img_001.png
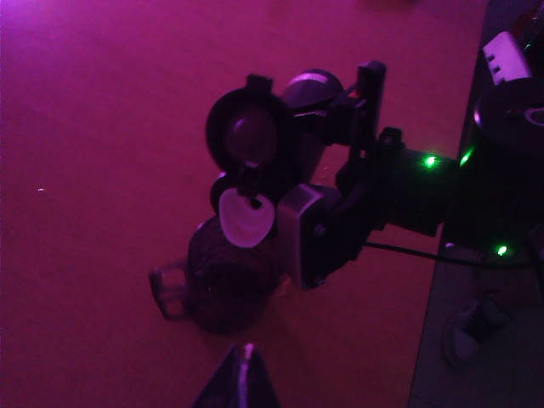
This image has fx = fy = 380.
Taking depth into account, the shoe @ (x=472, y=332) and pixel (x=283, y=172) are 1193 millimeters apart.
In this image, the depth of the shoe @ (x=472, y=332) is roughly 1198 millimeters.
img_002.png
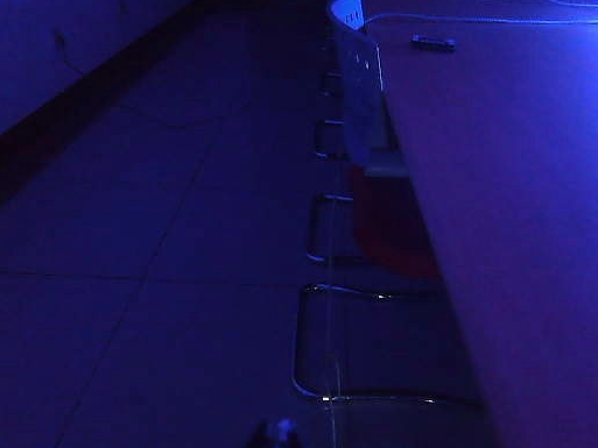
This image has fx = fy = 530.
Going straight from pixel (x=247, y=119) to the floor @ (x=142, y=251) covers 1210 millimeters.
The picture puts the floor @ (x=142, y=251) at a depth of 1705 millimeters.
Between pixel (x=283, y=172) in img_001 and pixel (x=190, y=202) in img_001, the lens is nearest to pixel (x=283, y=172) in img_001.
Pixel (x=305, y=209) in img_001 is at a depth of 231 millimeters.
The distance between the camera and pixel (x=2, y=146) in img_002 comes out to 2304 millimeters.
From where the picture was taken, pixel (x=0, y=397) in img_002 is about 1235 millimeters away.
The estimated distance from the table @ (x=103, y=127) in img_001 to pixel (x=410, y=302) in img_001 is 408 millimeters.
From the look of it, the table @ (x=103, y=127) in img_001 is 462 millimeters from the camera.
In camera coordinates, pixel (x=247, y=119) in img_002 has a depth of 2715 millimeters.
